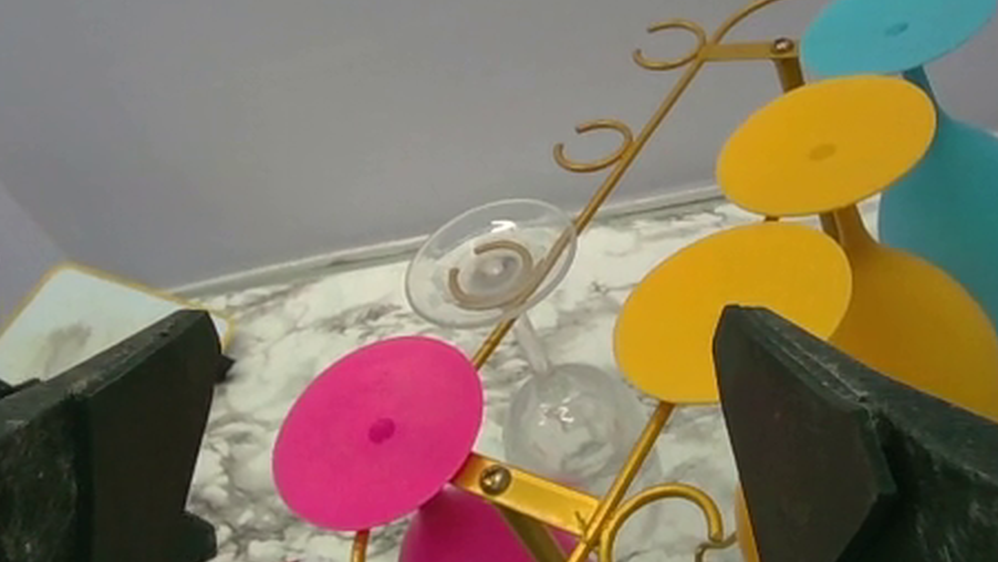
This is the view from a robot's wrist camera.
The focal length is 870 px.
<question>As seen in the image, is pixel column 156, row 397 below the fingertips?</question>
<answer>Yes.</answer>
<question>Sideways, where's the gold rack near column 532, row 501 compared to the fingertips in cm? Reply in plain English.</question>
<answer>Looks like 1.5 cm to the right.</answer>
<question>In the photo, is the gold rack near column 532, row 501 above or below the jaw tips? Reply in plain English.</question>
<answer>In the photo, the gold rack near column 532, row 501 is below the jaw tips.</answer>
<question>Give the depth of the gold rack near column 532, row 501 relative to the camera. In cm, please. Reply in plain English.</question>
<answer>Maybe 25.0 cm.</answer>
